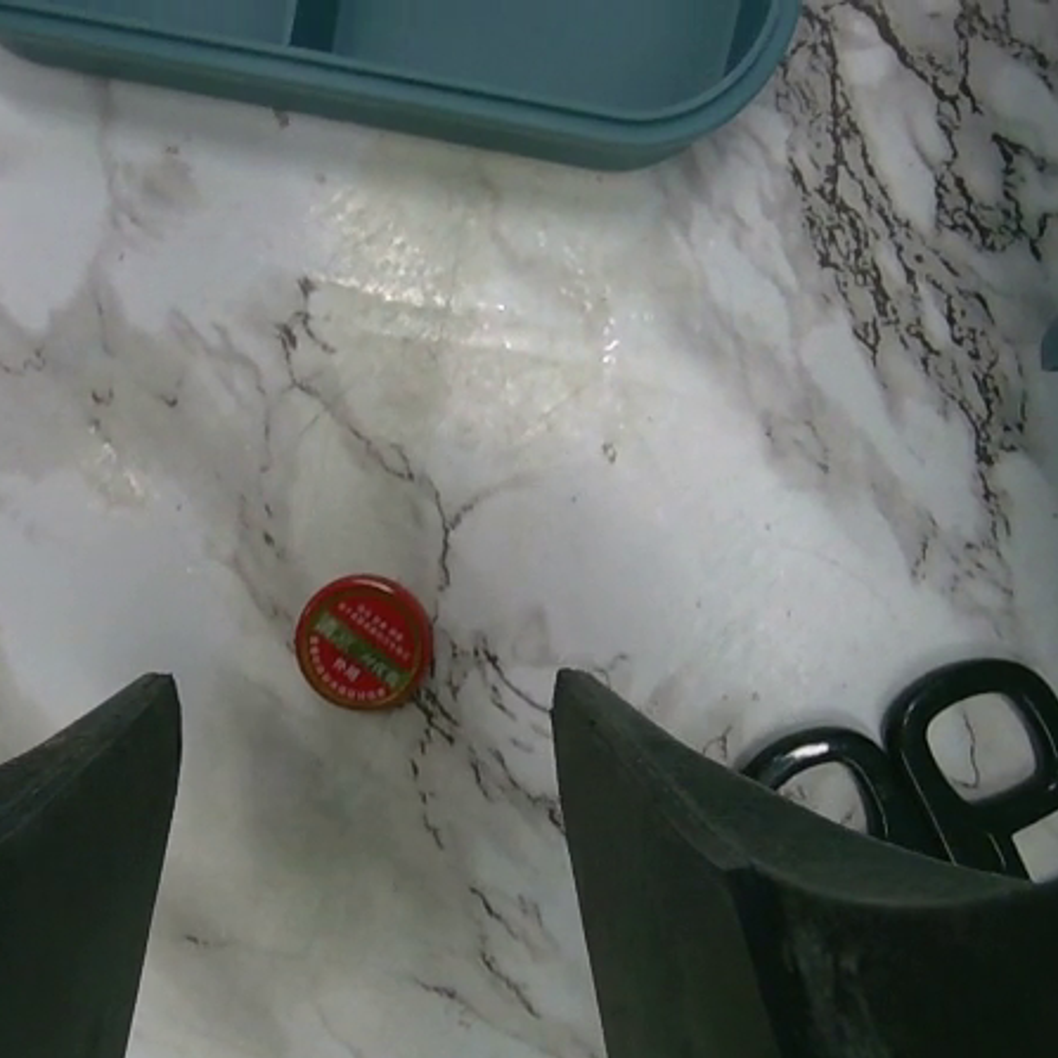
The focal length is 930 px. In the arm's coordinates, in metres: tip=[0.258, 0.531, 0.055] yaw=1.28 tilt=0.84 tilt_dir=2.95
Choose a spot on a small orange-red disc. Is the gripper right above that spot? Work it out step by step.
Small orange-red disc: at (360, 633)
Where the gripper would land: (384, 672)
Error right in the picture ≈ -0.004 m
Error up in the picture ≈ 0.007 m
Picture right, in the arm's axes = (cos(yaw), sin(yaw)) = (cos(1.28), sin(1.28)) = (0.287, 0.958)
Picture up, in the arm's axes = (-sin(yaw), cos(yaw)) = (-0.958, 0.287)
Move = error right × picture right + error up × picture up = -0.004 × (0.287, 0.958) + 0.007 × (-0.958, 0.287) = (-0.008, -0.002) m
Goal = tip + move = (0.258, 0.531) + (-0.008, -0.002) = (0.250, 0.529) m
Distance to move = √((-0.008)² + (-0.002)²) = 0.008 m
Lined up (within 0.02 m)? 0.008 < 0.02, so yes
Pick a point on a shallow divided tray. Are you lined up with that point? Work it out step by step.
Shallow divided tray: at (609, 84)
Where the gripper would land: (384, 672)
Error right in the picture ≈ 0.042 m
Error up in the picture ≈ 0.108 m
Picture right, in the arm's axes = (cos(yaw), sin(yaw)) = (cos(1.28), sin(1.28)) = (0.287, 0.958)
Picture up, in the arm's axes = (-sin(yaw), cos(yaw)) = (-0.958, 0.287)
Move = error right × picture right + error up × picture up = 0.042 × (0.287, 0.958) + 0.108 × (-0.958, 0.287) = (-0.091, 0.071) m
Goal = tip + move = (0.258, 0.531) + (-0.091, 0.071) = (0.167, 0.602) m
Distance to move = √((-0.091)² + 0.071²) = 0.115 m
Lined up (within 0.02 m)? 0.115 ≥ 0.02, so no
